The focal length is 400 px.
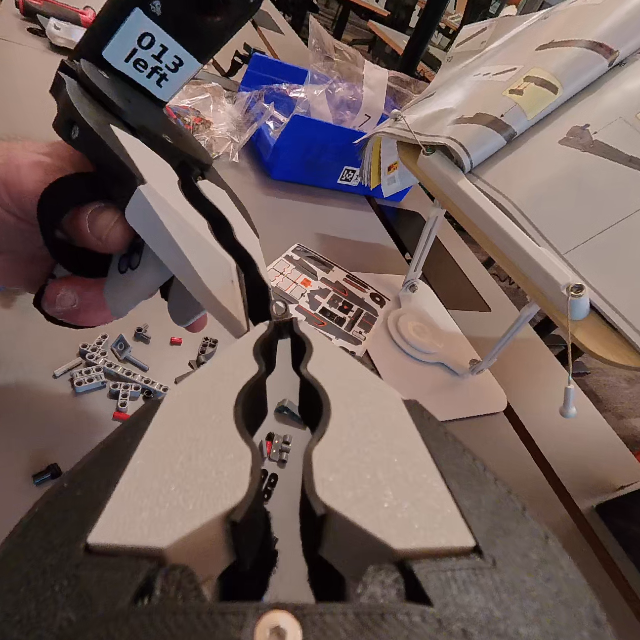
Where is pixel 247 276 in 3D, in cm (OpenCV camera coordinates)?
(-3.1, -1.8, 16.8)

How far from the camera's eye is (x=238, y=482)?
0.230 ft

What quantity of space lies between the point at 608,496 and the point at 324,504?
50.6cm

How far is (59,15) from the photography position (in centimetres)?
71.9

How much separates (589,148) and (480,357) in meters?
0.26

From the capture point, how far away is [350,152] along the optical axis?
0.66 meters

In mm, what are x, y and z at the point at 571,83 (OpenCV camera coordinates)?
(208, -196, 383)

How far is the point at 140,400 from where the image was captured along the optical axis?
299 mm

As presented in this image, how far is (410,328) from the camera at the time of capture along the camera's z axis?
49.7cm

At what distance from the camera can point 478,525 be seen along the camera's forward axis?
2.63 inches

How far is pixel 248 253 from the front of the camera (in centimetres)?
17.6

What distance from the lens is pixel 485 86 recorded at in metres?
0.41

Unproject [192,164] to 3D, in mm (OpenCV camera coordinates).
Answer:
(-66, -78, 206)

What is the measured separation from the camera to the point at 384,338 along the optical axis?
0.48 metres

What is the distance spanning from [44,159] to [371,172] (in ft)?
1.45

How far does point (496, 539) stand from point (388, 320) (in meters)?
0.43
